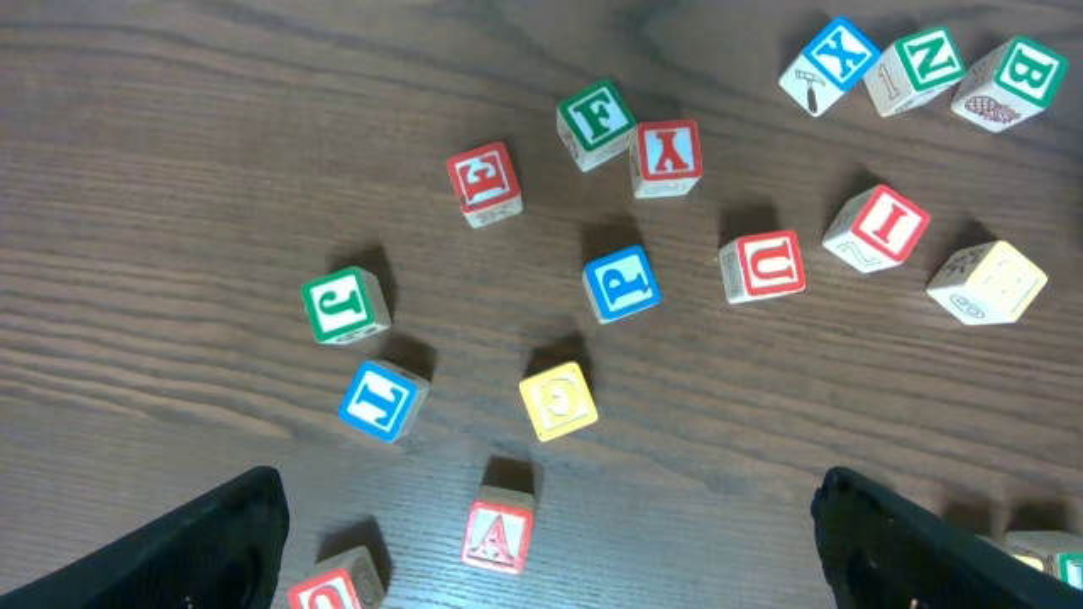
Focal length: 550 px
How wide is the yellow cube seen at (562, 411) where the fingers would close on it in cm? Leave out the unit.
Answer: 3.0
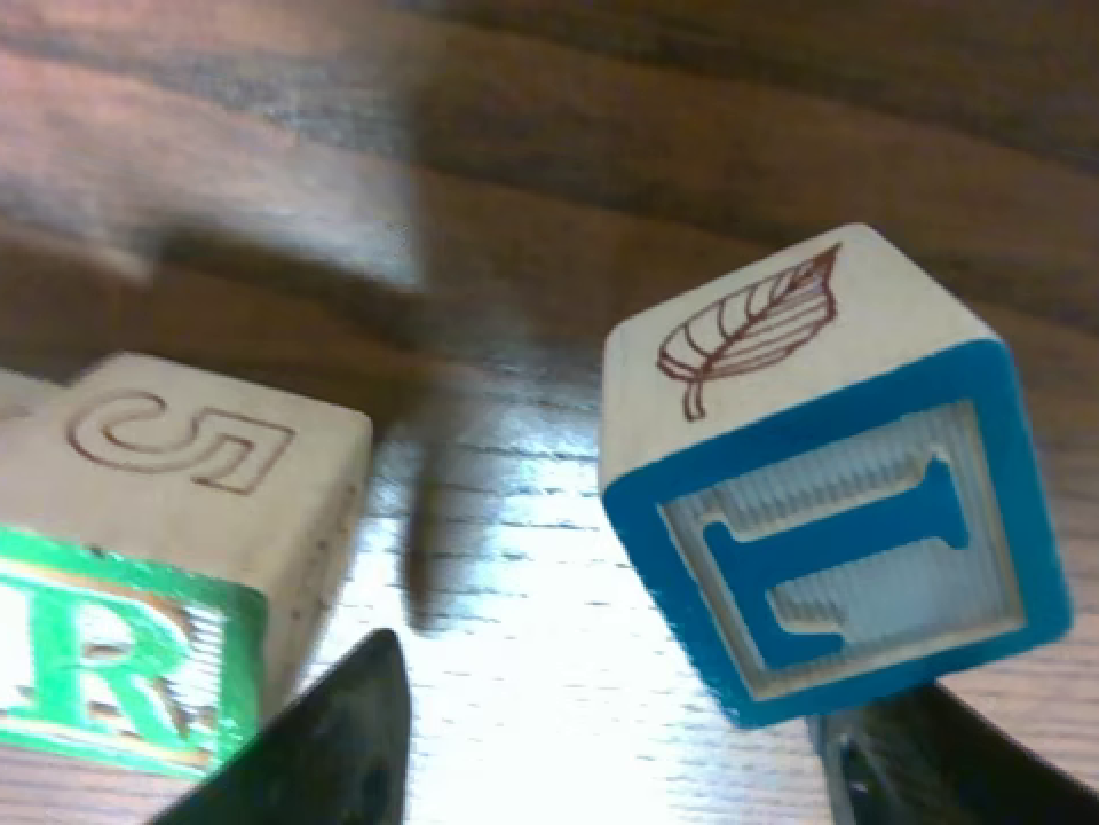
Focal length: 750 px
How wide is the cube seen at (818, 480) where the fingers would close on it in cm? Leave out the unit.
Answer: 3.0
